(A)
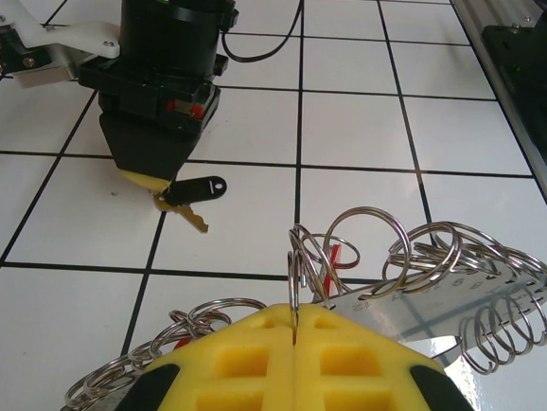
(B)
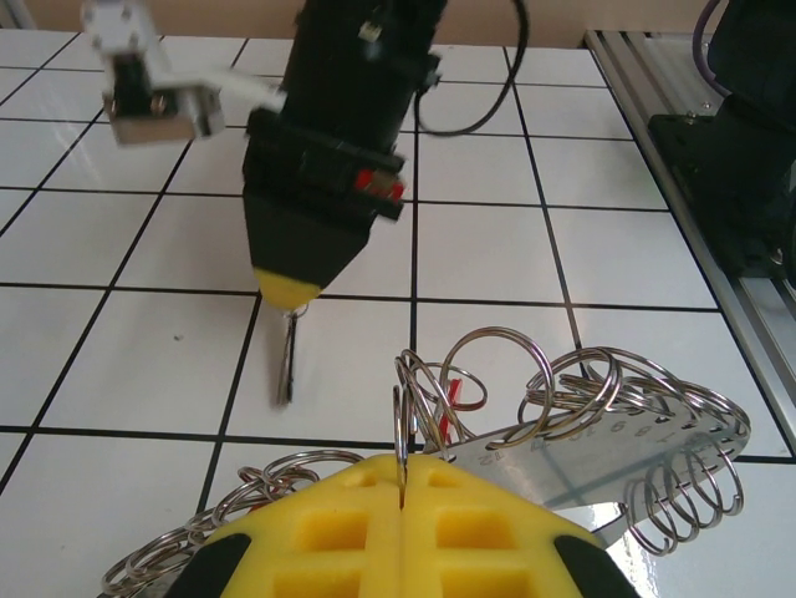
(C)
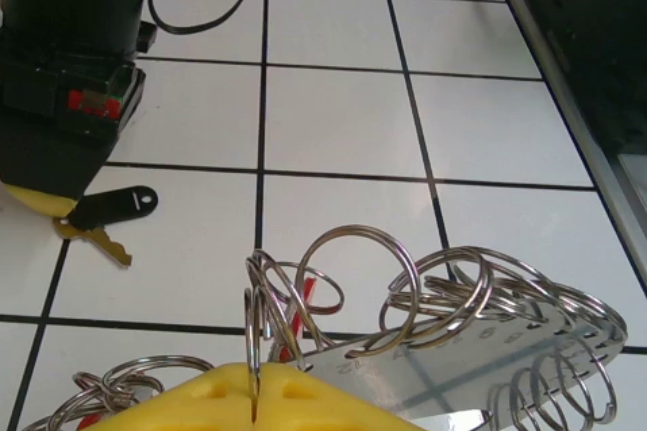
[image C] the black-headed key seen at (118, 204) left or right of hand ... left
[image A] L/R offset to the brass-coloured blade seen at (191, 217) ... left by 75 mm
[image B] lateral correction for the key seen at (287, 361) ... left by 65 mm
